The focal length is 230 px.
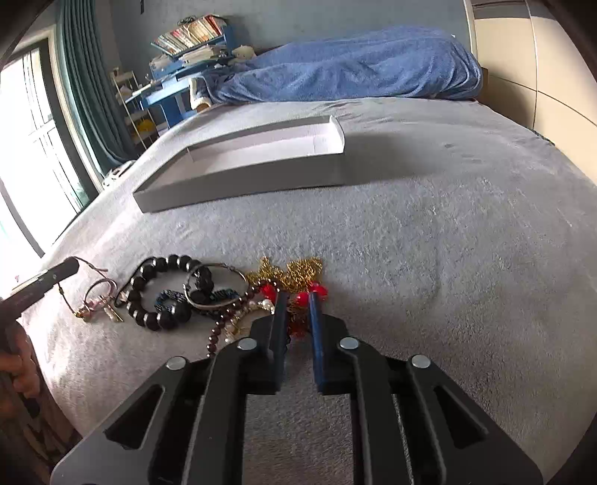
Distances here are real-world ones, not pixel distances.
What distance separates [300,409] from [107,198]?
0.55 meters

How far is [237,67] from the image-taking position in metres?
1.02

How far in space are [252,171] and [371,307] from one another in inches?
7.09

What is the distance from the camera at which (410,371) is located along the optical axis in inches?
2.39

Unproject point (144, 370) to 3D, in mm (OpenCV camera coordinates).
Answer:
(-103, 86, 114)

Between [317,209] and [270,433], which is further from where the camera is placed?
[317,209]

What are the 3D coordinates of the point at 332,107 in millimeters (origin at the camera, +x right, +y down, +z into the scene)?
(105, -391, 566)

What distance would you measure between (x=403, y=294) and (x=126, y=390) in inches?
7.86

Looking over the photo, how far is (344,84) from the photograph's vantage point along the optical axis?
30.37 inches

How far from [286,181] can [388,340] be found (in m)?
0.19

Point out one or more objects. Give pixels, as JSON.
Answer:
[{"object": "open grey box", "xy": [254, 163]}, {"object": "black bead bracelet", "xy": [156, 291]}]

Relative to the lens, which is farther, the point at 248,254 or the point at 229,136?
the point at 229,136

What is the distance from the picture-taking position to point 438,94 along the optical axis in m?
0.65

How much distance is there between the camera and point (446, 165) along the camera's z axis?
243 mm

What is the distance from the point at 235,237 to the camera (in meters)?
0.20

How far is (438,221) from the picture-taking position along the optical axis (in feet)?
0.57

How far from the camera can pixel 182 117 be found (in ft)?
5.48

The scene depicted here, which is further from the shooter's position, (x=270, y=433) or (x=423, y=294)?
(x=423, y=294)
